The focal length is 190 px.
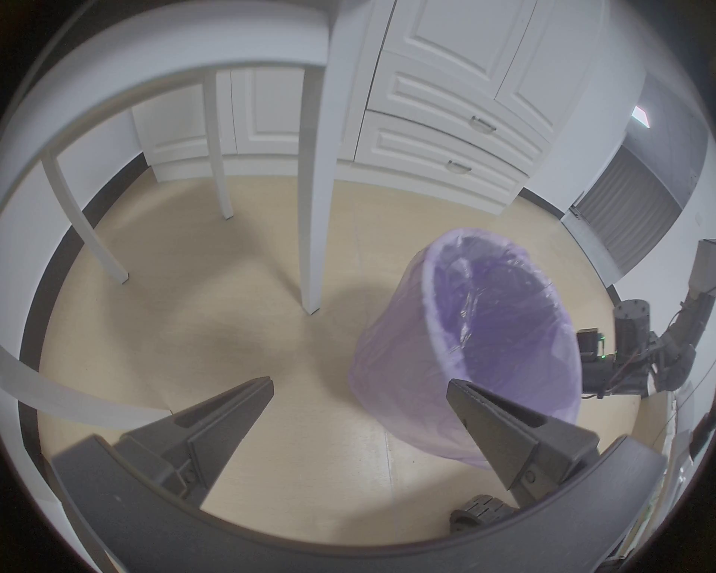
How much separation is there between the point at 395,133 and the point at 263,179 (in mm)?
473

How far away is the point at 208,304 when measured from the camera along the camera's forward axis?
0.322 m

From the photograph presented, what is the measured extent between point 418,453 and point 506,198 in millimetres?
1058

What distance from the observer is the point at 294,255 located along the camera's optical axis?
43.2 cm

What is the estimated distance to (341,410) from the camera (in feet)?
0.923

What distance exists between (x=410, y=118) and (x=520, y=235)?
2.662 feet

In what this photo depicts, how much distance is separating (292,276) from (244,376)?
21.9 centimetres

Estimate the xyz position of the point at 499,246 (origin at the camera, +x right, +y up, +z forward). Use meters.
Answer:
(0.179, 0.052, 0.207)

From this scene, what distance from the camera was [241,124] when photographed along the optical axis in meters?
0.425

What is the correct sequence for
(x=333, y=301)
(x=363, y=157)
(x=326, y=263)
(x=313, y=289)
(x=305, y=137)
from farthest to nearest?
(x=363, y=157), (x=326, y=263), (x=333, y=301), (x=313, y=289), (x=305, y=137)

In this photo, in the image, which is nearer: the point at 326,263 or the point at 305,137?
the point at 305,137

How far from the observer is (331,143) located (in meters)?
0.130

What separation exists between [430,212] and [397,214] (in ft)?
0.514

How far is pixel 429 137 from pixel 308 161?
24.67 inches

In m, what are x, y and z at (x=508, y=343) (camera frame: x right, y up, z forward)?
(0.220, -0.082, 0.232)

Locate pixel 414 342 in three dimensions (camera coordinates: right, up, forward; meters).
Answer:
(0.042, -0.041, 0.140)

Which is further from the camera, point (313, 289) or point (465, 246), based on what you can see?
point (313, 289)

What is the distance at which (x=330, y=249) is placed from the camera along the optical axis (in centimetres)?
46.7

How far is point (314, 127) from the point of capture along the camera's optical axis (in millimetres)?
115

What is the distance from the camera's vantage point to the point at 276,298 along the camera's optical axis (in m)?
0.363

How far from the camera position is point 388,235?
541mm

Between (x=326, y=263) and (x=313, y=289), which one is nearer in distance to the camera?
(x=313, y=289)

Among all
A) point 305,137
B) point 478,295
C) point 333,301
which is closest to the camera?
point 305,137
